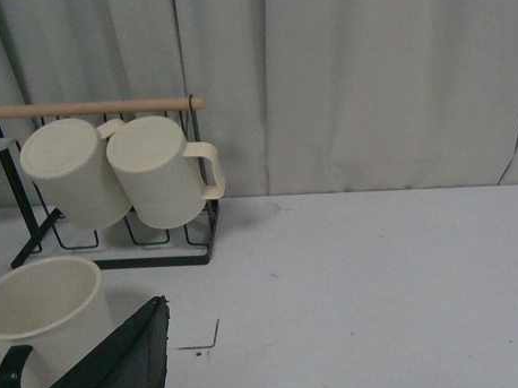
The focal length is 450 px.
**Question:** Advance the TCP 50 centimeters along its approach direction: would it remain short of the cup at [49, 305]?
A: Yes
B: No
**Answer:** B

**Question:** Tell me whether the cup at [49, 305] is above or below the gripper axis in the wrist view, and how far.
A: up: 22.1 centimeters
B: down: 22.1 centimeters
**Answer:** B

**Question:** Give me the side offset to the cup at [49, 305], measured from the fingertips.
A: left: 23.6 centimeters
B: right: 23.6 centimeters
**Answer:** A

